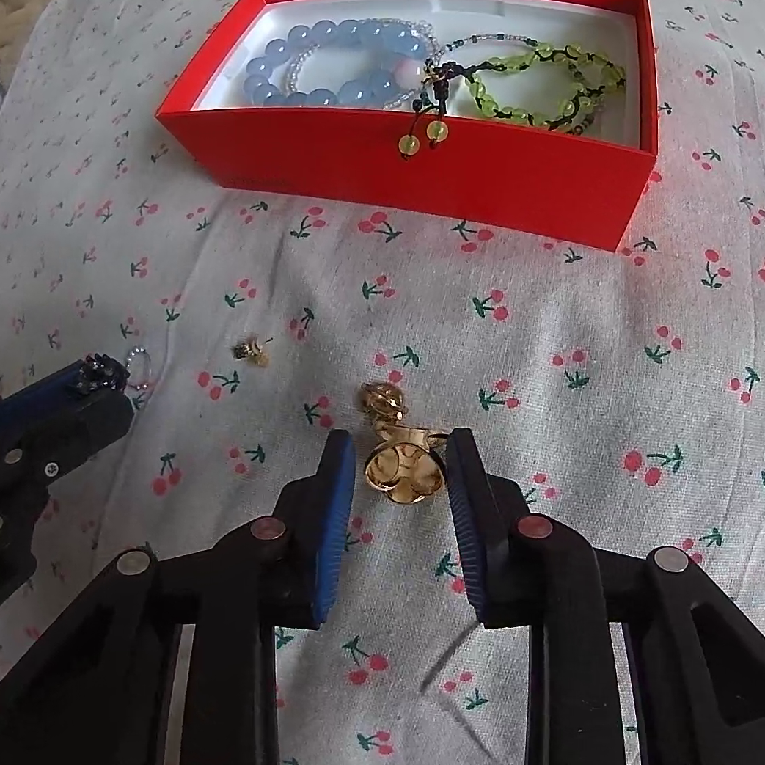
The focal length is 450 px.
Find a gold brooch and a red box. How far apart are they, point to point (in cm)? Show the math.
Gold brooch: pixel (405, 469), depth ~ 12.9 cm
Red box: pixel (495, 174), depth ~ 12.9 cm
Offset across the image ~ 9.2 cm
Depth offset = 12.9 - 12.9 = 0.0 cm
Total distance = sqrt(offset across the image**2 + depth offset**2) = sqrt(9.2**2 + 0.0**2) = 9.2 cm
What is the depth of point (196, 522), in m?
0.140
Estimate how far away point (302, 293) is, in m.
0.165
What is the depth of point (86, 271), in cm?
19.1
